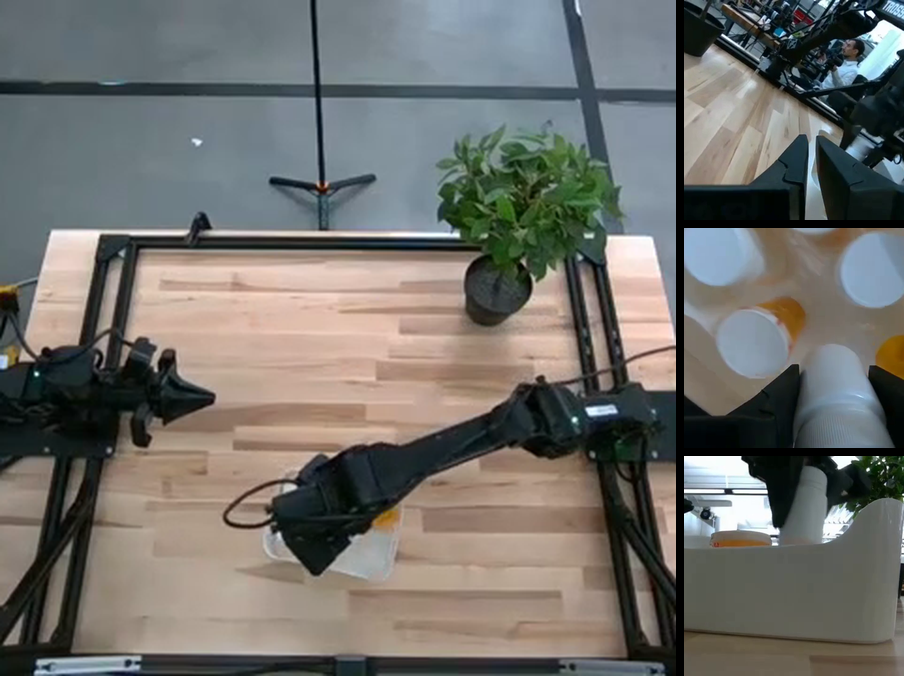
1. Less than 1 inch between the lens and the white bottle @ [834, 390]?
Nope.
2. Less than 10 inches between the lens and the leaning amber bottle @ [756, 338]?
Yep.
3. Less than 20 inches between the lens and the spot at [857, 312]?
Yep.
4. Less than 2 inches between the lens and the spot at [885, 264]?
Nope.
